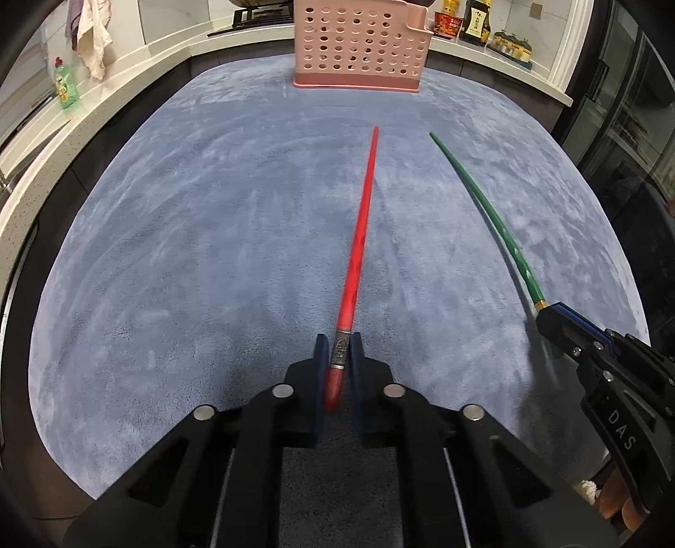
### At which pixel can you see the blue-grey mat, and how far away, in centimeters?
(190, 253), 14 cm

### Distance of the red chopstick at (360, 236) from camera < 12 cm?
no

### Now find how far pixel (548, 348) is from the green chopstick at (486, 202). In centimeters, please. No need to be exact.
About 12 cm, straight-line.

